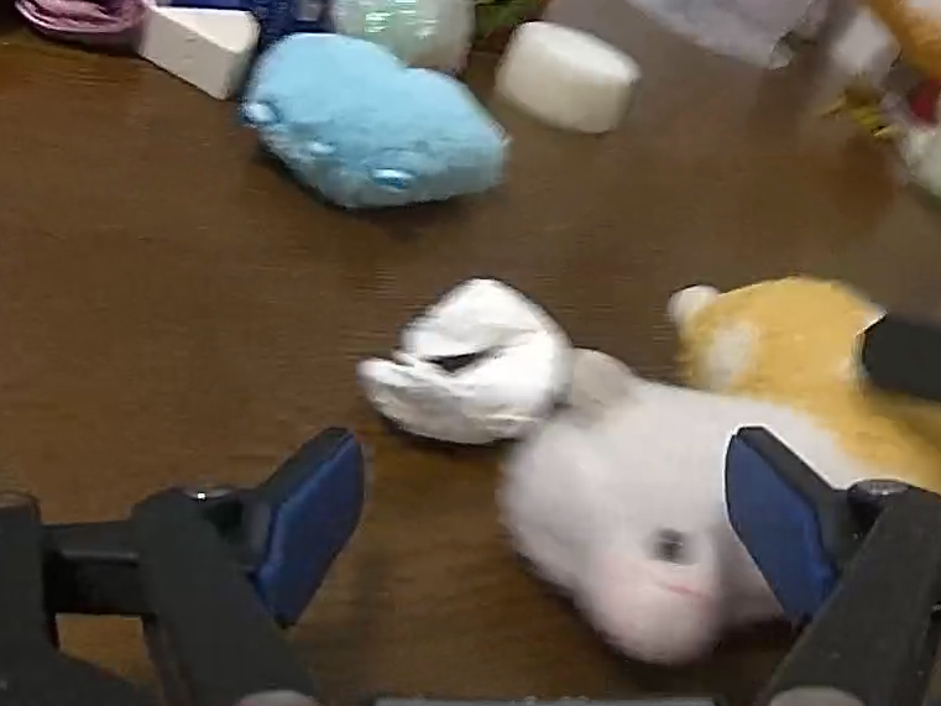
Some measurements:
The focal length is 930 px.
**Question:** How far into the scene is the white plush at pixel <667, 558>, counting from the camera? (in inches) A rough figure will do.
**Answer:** 6

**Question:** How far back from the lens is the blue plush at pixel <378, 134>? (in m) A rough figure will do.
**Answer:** 0.29

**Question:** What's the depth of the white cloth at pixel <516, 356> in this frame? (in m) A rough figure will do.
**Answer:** 0.24

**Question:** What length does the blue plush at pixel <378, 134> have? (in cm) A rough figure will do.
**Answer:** 9

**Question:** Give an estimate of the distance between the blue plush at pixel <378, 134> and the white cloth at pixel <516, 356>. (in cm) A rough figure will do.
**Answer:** 9

